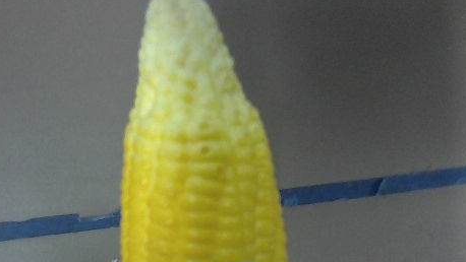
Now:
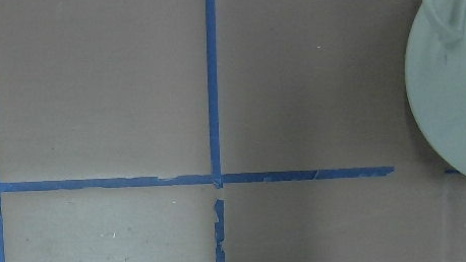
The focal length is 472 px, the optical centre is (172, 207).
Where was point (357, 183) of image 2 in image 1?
[451, 195]
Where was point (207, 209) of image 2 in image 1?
out of view
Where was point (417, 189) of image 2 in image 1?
out of view
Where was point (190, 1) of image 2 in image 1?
out of view
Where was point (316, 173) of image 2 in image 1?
[380, 182]
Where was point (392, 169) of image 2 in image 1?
out of view
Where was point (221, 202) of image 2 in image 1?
hidden
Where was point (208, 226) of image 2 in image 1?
out of view
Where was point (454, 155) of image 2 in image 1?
out of view
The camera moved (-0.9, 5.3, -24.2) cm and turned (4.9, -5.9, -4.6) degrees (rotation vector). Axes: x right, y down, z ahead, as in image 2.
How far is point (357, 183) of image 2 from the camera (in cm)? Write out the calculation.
Same point in image 1: (451, 195)
Lens distortion: small
Corrected for the turn = (451, 195) rotated by (-4.9, 5.9, 4.6) degrees = (521, 262)
Shift in x = 521 - 357 = 164 px
Pixels from centre = 521 - 172 = 349 px
Depth = (focal length * move right - pixels from centre * move ahead) / shift = (472 * (-0.9) - 349 * (-24.2)) / 164 = (-424.8 - (-8445.8)) / 164 = 8021 / 164 = 48.9 cm
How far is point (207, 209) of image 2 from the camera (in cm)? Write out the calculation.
Same point in image 1: out of view, so can't triangulate
Depth ≈ 49.4 cm
